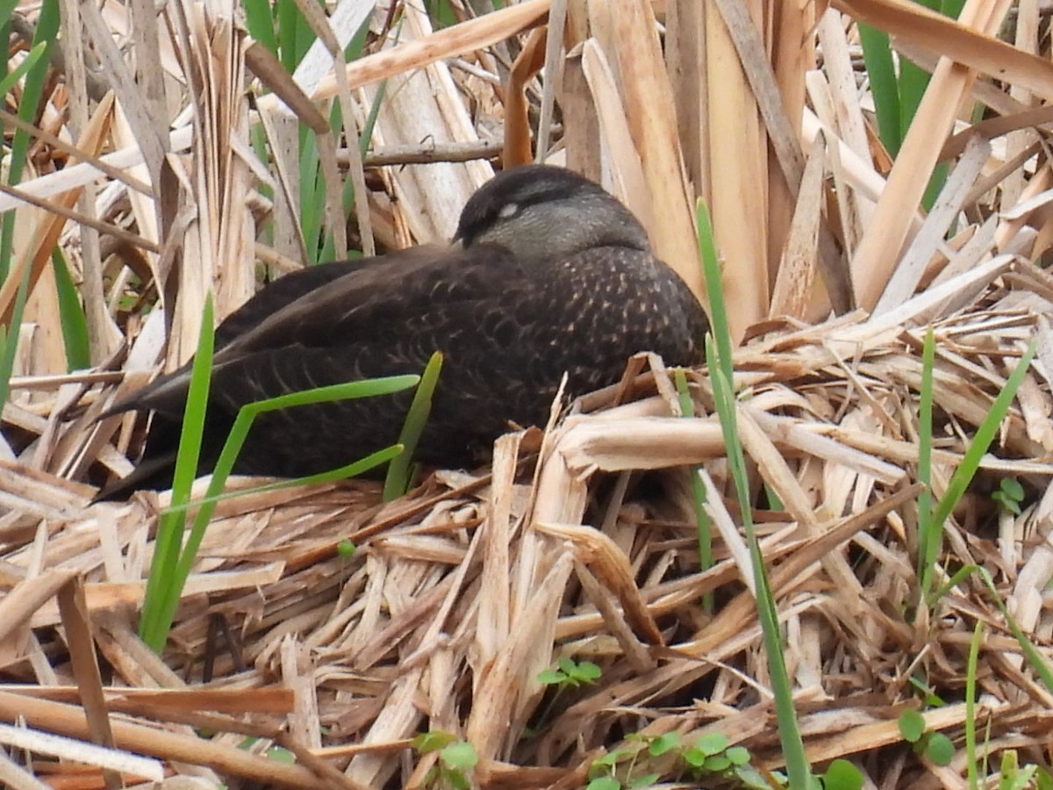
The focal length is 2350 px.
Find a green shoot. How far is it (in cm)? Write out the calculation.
Location: (412, 431)
Endpoints: (390, 500), (438, 352)
Span in the image = √((438 - 390)² + (500 - 352)²) = 156 px
Actual span ≈ 10.3 cm
Depth = focal length · actual span / span in the image = 2350 · 10.3 / 156 = 155.2 cm
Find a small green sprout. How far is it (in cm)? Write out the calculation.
Location: (569, 674)
Endpoints: (537, 678), (601, 671)
Span in the image = √((601 - 537)² + (678 - 671)²) = 64 px
Actual span ≈ 3.7 cm
Depth = focal length · actual span / span in the image = 2350 · 3.7 / 64 = 135.9 cm
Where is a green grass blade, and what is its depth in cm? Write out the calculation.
Location: (180, 496)
Endpoints: (152, 648), (209, 294)
Span in the image = √((209 - 152)² + (648 - 294)²) = 359 px
Actual span ≈ 20.2 cm
Depth = focal length · actual span / span in the image = 2350 · 20.2 / 359 = 132.2 cm
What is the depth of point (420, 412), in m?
1.542
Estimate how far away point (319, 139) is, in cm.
178.5
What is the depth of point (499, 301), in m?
1.610
